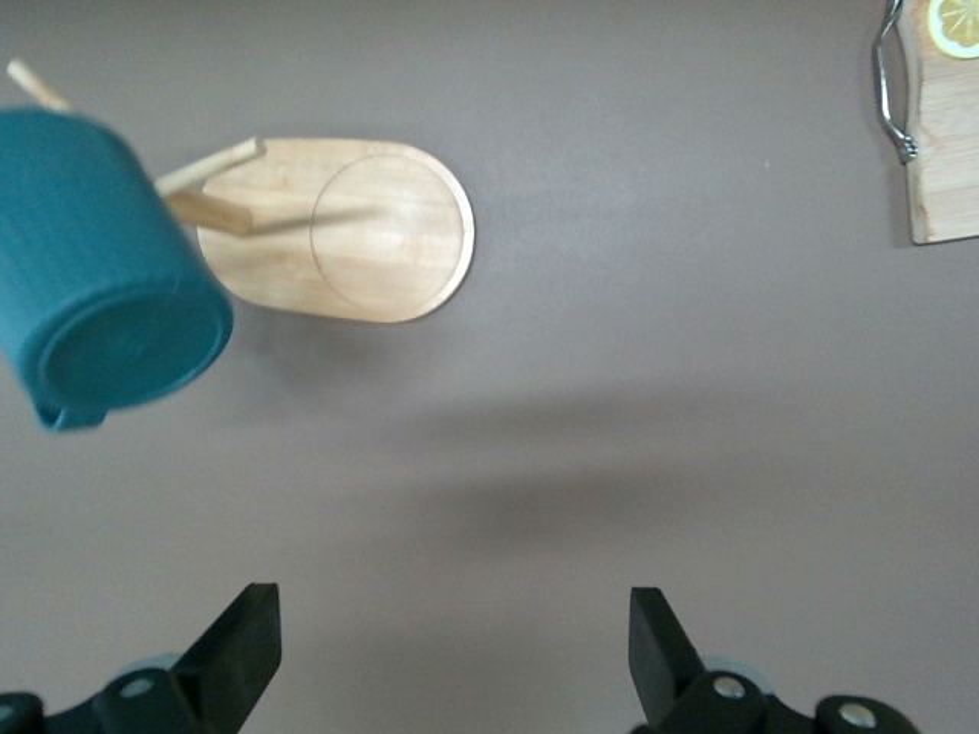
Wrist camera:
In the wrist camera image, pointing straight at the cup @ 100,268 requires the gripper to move up.
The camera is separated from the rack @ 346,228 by 17.9 inches.
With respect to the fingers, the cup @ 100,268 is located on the left.
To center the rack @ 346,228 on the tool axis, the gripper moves 4.1 inches to the left and 5.8 inches up.
